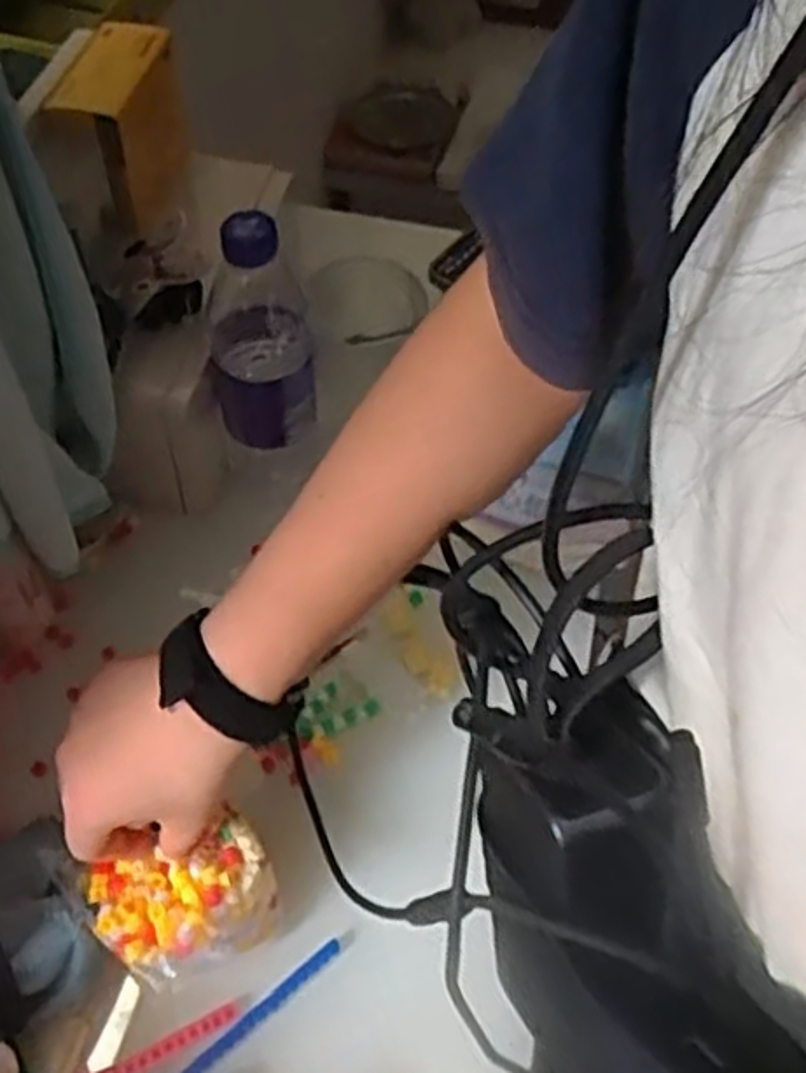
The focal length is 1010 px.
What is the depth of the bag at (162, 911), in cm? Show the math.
Edges: (91, 934), (269, 858)
Actual span ≈ 9.7 cm
Span in the image = sqrt((269 - 91)^2 + (934 - 858)^2) = 194 px
Depth = focal length * actual span / span in the image = 1010 * 9.7 / 194 = 50.5 cm
